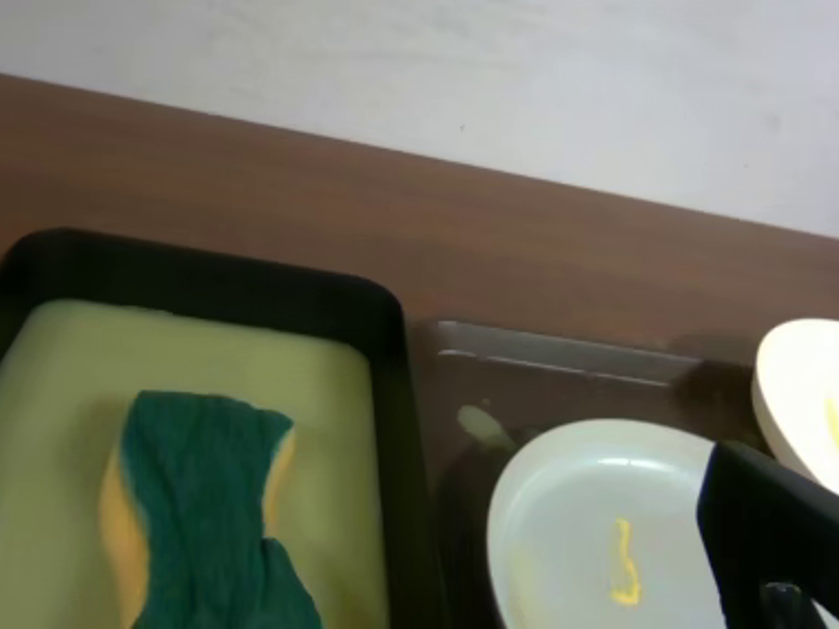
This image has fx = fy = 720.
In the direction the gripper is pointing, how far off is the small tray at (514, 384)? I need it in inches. 9.6
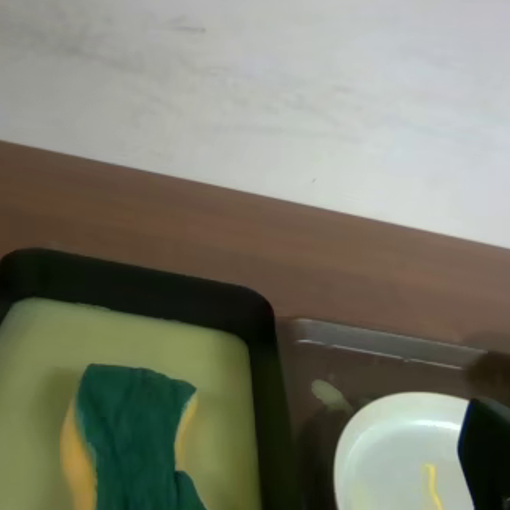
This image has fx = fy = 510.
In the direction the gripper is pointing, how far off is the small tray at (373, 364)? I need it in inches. 9.7
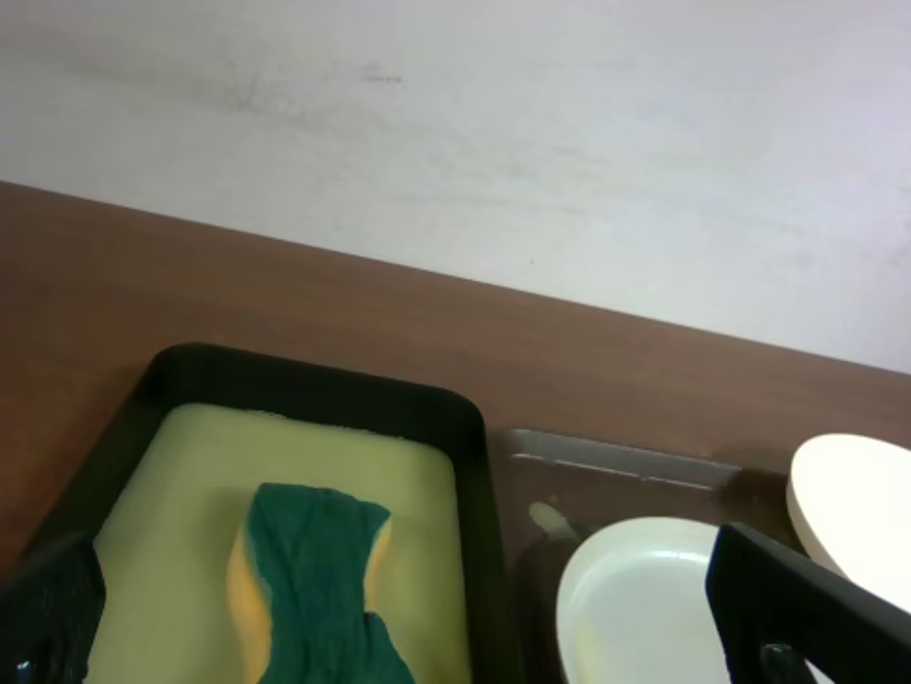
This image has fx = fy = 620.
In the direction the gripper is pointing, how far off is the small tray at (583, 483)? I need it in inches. 9.6
